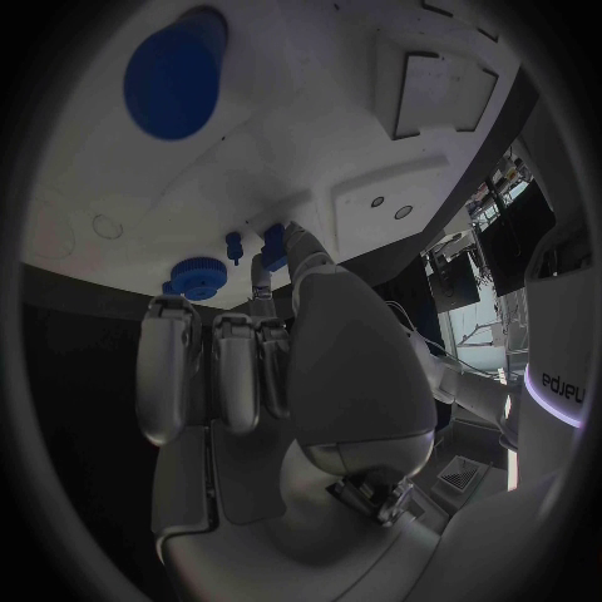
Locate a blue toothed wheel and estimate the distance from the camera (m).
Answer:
(196, 275), 0.142 m

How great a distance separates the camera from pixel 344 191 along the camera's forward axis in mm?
117

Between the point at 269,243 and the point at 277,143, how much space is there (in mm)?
65

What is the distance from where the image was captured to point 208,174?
3.04 inches

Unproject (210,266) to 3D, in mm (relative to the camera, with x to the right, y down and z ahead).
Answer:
(-84, -26, 146)

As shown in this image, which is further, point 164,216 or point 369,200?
point 369,200

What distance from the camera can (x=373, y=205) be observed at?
0.136 metres

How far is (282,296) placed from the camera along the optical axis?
0.365 metres

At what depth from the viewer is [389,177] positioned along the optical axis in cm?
10.9

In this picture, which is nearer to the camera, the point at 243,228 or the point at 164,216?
the point at 164,216

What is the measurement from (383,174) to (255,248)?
0.424 ft

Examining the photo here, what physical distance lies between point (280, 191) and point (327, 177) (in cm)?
3.5

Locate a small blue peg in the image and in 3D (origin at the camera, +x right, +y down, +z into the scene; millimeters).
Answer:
[270,235], at (-22, -42, 131)

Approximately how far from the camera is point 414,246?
0.313 meters

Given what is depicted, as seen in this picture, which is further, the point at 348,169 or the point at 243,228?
the point at 243,228

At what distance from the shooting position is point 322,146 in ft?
0.275

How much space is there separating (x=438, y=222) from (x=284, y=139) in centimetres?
30.3

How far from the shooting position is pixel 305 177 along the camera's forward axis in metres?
0.104

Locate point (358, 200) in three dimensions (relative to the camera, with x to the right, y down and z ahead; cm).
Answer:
(5.0, -6.7, 12.6)

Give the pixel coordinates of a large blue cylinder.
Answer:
[176,74]
